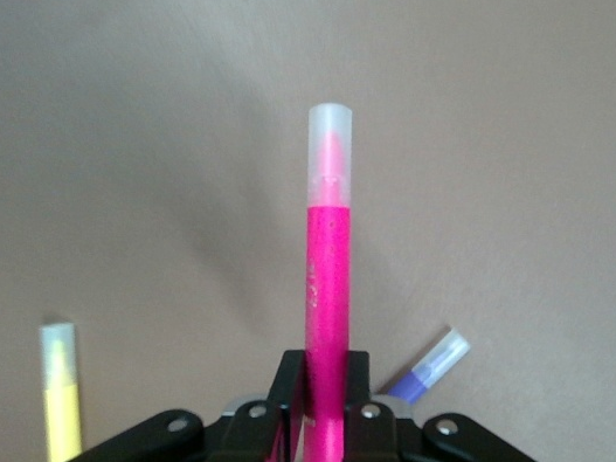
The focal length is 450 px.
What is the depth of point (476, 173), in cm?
27.4
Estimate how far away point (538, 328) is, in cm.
27.7
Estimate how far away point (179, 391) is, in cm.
26.7
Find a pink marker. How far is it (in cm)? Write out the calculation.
Pixel: (327, 291)
Edges: (306, 300), (350, 301)
Size in pixels = sqrt((350 - 306)^2 + (301 - 300)^2) = 44 px
True size: about 1.5 cm
Distance = focal length * true size / size in pixels = 450 * 1.5 / 44 = 15.3 cm
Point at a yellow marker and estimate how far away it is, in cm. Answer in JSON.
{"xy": [57, 391], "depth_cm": 25.4}
